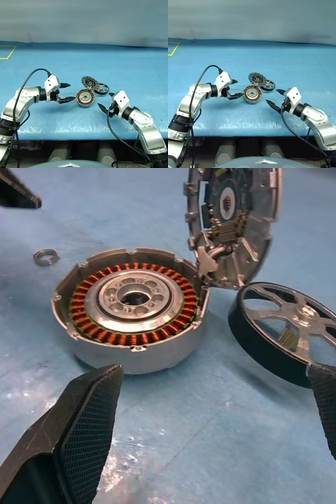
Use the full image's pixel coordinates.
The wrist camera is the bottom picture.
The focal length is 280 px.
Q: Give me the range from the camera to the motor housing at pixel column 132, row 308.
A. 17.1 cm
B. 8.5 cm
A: A. 17.1 cm
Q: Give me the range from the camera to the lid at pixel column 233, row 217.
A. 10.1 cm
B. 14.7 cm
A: B. 14.7 cm
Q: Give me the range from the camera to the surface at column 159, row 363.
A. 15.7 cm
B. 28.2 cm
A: A. 15.7 cm
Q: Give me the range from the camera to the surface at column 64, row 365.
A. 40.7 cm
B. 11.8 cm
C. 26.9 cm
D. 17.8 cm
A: D. 17.8 cm
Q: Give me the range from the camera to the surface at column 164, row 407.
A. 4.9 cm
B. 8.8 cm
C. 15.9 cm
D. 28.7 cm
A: C. 15.9 cm
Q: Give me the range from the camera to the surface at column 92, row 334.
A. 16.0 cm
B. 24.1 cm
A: A. 16.0 cm
